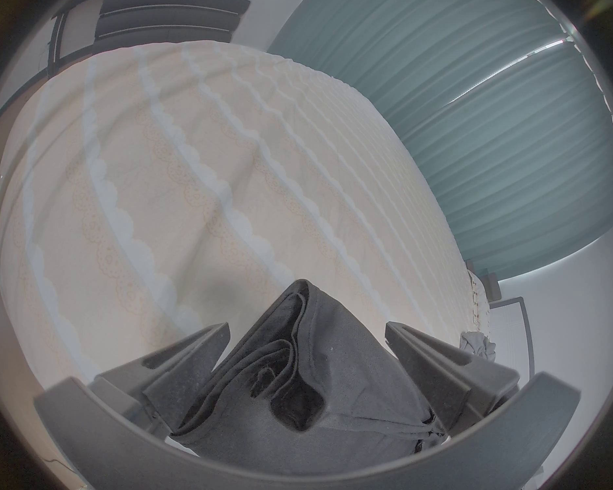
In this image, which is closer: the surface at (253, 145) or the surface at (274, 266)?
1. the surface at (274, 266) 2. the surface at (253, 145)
1. the surface at (274, 266)
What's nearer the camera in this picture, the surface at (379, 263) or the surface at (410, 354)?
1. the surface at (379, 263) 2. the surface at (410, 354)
2. the surface at (410, 354)
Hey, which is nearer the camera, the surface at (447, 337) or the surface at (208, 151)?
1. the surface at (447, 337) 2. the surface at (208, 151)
2. the surface at (208, 151)
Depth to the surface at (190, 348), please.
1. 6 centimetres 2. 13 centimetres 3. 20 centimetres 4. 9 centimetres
1. 6 centimetres
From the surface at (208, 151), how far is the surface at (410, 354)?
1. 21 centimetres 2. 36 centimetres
1. 21 centimetres
